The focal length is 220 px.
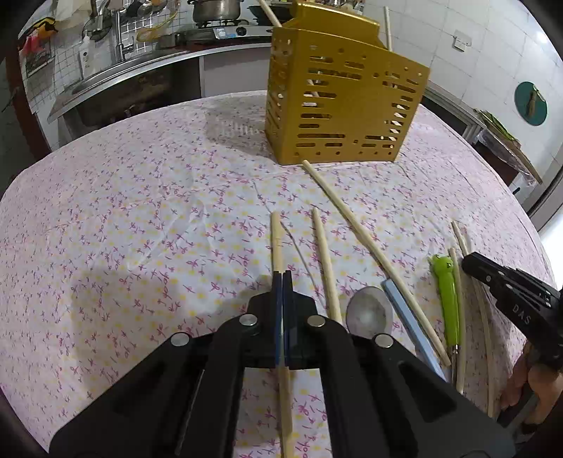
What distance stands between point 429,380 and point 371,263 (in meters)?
0.113

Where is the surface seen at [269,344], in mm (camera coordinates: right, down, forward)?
(-4, 42, 69)

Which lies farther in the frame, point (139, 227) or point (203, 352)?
point (139, 227)

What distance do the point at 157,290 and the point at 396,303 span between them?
163mm

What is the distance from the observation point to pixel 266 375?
101 mm

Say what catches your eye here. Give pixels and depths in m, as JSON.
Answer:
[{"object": "yellow slotted utensil holder", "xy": [338, 106], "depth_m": 0.167}, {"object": "steel spoon", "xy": [369, 312], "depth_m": 0.121}, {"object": "long chopstick", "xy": [369, 247], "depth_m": 0.158}, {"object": "blue handle", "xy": [405, 317], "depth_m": 0.124}, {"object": "green frog-headed utensil", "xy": [447, 292], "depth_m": 0.132}, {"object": "floral tablecloth", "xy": [141, 218], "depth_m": 0.150}]

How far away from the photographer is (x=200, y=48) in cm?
63.0

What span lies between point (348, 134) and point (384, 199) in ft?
0.239

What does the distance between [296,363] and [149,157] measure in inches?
9.03

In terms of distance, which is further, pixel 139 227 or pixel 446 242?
pixel 446 242

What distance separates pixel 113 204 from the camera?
0.154 m

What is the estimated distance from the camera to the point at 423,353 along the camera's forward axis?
0.357ft

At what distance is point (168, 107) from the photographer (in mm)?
268

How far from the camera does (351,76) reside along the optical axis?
0.144 metres

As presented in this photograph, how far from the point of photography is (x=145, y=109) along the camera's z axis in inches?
26.29

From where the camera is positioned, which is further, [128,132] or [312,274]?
[128,132]

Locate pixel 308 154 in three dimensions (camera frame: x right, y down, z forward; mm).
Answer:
(27, -69, 205)

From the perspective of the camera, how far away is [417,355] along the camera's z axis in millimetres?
109
